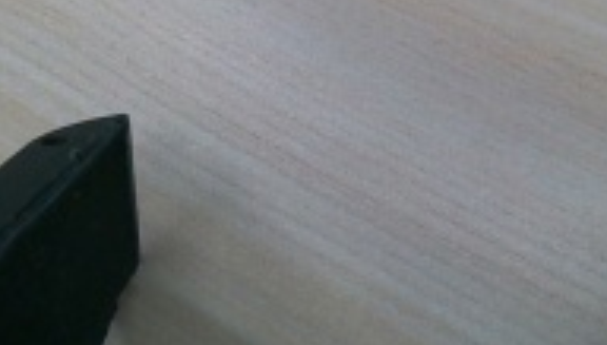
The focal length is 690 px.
Q: Which object has the greater depth, the spot at pixel (390,318) or the spot at pixel (229,26)? Use a full sentence.
A: Between the spot at pixel (390,318) and the spot at pixel (229,26), the more distant from the lens is the spot at pixel (229,26).
Q: How far into the scene is the spot at pixel (121,216), counting from the camera? Use a full sentence.
A: The depth of the spot at pixel (121,216) is 8.2 cm.
Q: dist the spot at pixel (197,172) to the spot at pixel (229,26)? Use a full sentence.
A: The distance separating the spot at pixel (197,172) and the spot at pixel (229,26) is roughly 2.8 cm.
Q: I need the actual distance from the spot at pixel (121,216) to the spot at pixel (270,169), not the on-screen one. Use a full sentence.
A: The distance of the spot at pixel (121,216) from the spot at pixel (270,169) is about 3.4 cm.
Q: What's the camera depth reading for the spot at pixel (197,172)? Use a full sentence.
A: From the lens, the spot at pixel (197,172) is about 11.2 cm away.
